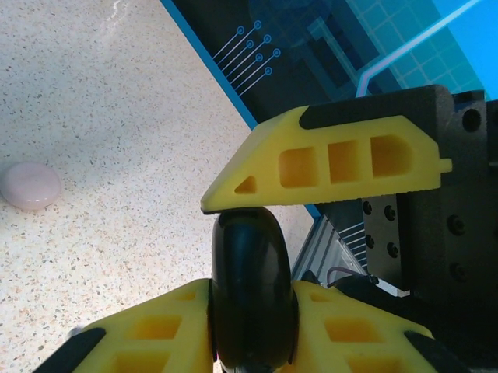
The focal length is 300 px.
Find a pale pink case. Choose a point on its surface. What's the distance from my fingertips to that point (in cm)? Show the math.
Where the fingertips would meet: at (253, 297), depth ≈ 9.3 cm
Pale pink case: at (29, 186), depth ≈ 28.3 cm
Ahead = object depth - fingertip depth = 28.3 - 9.3 = 19.0 cm
Right of the fingertips ≈ -20.8 cm
Down from the fingertips ≈ -3.3 cm
Total distance = √(ahead² + right² + down²) = √(19.0² + (-20.8)² + (-3.3)²) = 28.4 cm
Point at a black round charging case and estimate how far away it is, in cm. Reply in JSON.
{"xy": [249, 287], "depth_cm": 7.1}
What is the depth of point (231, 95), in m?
0.714
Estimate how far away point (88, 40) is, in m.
0.450
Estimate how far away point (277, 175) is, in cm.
8.0
